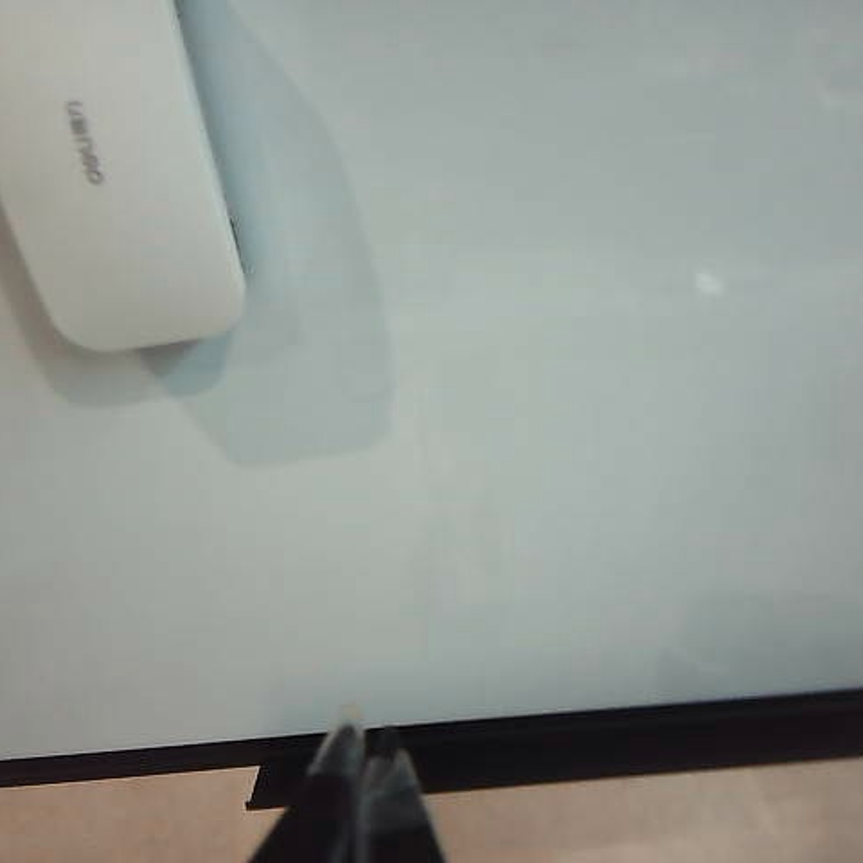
the white rounded case at pixel (94, 171) forward offset from the gripper tips along the gripper's axis = 0.167 m
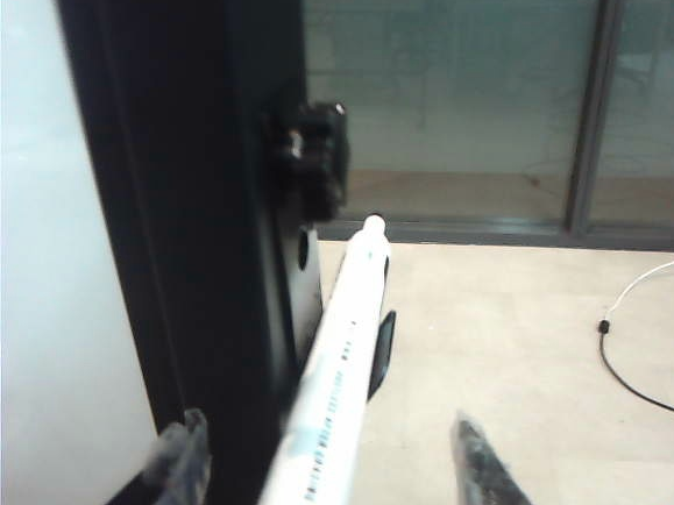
the white pen at pixel (347, 361) forward offset from the gripper tips along the gripper's axis = 0.022 m
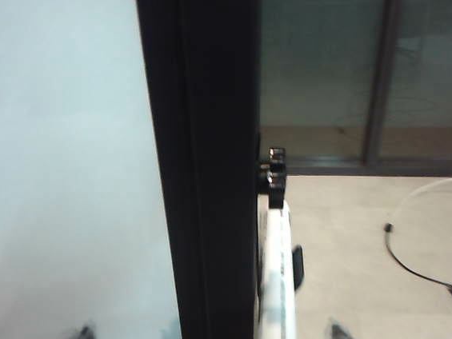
the small black clip at pixel (273, 172) forward offset from the gripper tips along the gripper's axis = 0.060 m
